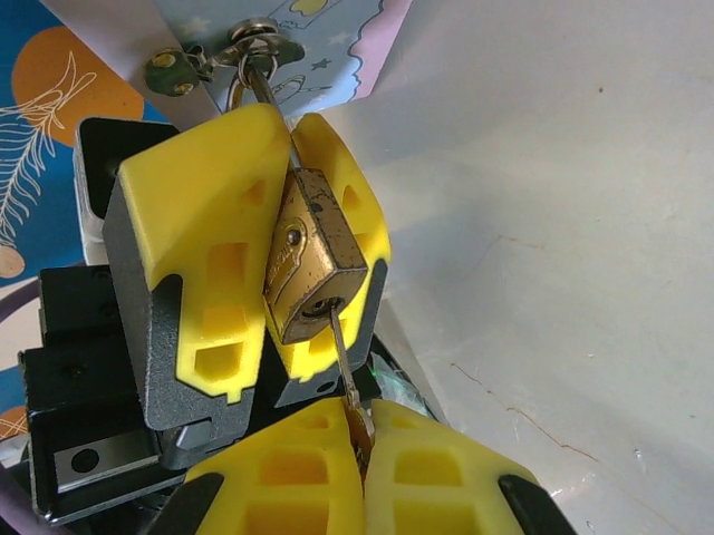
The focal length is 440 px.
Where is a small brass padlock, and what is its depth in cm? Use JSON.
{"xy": [318, 256], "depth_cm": 8.1}
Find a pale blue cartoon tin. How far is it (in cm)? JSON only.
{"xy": [301, 28], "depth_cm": 10.9}
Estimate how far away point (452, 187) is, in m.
0.14
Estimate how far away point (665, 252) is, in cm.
7.3
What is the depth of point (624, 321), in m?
0.09
